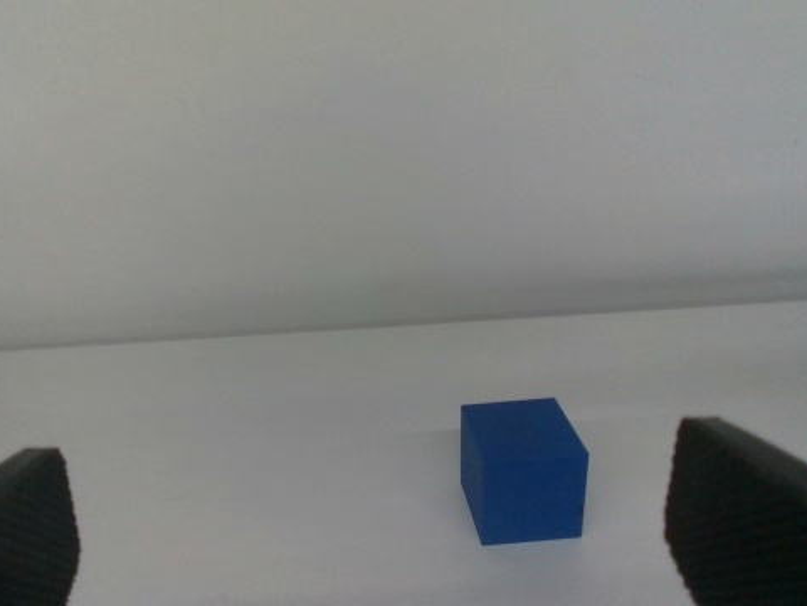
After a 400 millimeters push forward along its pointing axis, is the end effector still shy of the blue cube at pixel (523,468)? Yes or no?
no
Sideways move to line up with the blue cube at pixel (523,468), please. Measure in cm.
right 8.1
